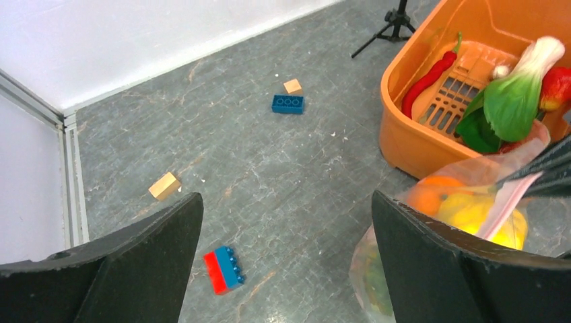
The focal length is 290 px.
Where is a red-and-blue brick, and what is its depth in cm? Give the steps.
Pixel: (221, 262)
Opposite edges: (215, 250), (231, 289)
Apparent span = sqrt((231 - 215)**2 + (289 - 250)**2) = 42 px
Actual span ~ 6.5 cm
Distance = focal length * actual span / apparent span = 290 * 6.5 / 42 = 44.9 cm
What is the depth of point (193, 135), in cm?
60.8
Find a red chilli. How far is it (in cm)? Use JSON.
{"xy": [445, 63], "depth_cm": 56.9}
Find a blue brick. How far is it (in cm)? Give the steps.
Pixel: (288, 103)
Opposite edges: (272, 103), (304, 105)
Apparent span = sqrt((304 - 272)**2 + (105 - 103)**2) = 32 px
Actual span ~ 6.5 cm
Distance = focal length * actual span / apparent span = 290 * 6.5 / 32 = 58.9 cm
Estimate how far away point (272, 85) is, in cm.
64.6
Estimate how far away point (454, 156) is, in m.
0.359
